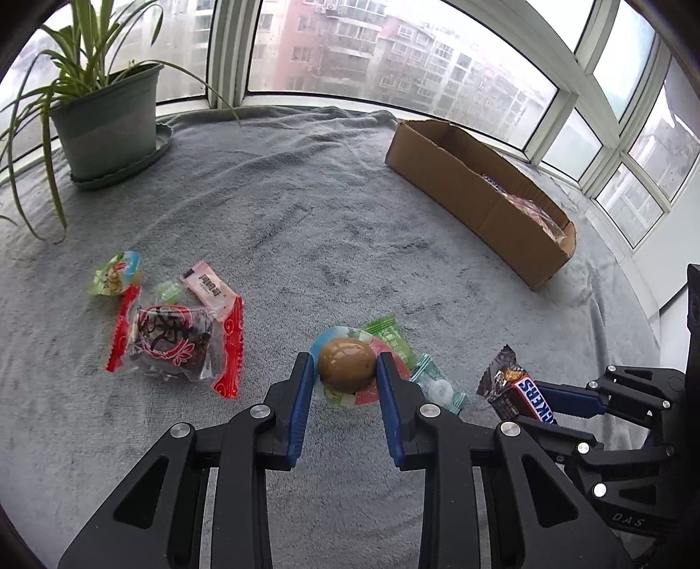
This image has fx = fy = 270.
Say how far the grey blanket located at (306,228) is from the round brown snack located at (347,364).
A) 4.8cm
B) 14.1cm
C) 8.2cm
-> B) 14.1cm
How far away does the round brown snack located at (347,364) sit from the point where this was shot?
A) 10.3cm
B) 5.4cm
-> A) 10.3cm
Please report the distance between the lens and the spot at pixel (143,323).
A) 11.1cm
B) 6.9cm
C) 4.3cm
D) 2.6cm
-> A) 11.1cm
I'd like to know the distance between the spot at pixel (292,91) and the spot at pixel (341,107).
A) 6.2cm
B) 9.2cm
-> B) 9.2cm
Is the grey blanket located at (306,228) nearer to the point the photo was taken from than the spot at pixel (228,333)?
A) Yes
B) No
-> B) No
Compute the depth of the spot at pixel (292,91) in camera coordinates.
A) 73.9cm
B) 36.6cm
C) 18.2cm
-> B) 36.6cm
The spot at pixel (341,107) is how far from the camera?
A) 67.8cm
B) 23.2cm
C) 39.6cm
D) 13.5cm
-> C) 39.6cm
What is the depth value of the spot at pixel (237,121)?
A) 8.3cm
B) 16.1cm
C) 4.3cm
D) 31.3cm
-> D) 31.3cm
